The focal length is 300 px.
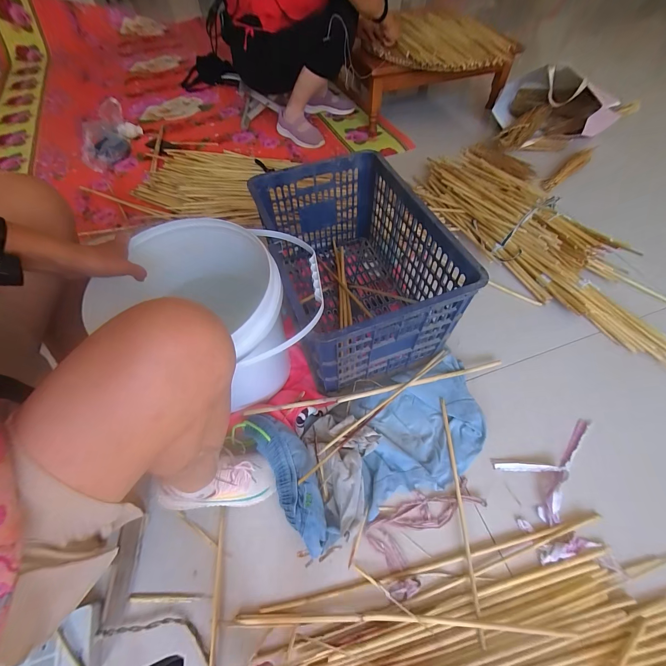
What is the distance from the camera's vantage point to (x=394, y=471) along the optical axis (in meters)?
0.630

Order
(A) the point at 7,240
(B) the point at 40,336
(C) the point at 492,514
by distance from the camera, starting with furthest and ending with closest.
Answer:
(C) the point at 492,514, (B) the point at 40,336, (A) the point at 7,240

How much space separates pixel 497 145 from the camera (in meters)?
1.204

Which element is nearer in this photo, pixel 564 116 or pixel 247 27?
pixel 247 27

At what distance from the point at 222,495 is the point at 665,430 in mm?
968

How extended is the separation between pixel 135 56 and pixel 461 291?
2.719 metres

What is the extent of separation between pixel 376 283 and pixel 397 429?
0.424 meters

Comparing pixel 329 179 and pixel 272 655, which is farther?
pixel 329 179

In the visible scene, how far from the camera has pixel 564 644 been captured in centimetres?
48.2

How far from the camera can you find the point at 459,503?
0.596 meters

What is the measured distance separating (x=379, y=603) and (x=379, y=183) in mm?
882

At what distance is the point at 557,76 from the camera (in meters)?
1.156

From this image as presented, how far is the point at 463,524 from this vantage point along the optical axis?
1.905 ft

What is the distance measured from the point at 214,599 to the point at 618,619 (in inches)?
26.78

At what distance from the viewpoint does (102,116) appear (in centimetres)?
130.1

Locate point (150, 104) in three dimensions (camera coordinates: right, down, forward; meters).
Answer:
(-0.943, -1.182, 1.565)

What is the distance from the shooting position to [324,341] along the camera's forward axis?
1.567 ft

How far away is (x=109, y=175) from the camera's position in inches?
48.58

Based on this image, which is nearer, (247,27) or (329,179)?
(329,179)

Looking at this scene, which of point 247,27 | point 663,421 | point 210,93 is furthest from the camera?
point 210,93

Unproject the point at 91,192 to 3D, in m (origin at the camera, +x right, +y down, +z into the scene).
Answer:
(-0.892, -0.520, 1.118)

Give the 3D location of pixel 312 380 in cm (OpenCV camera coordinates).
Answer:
(-5.1, 11.6, 73.5)

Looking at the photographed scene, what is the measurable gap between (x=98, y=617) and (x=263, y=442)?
387 mm
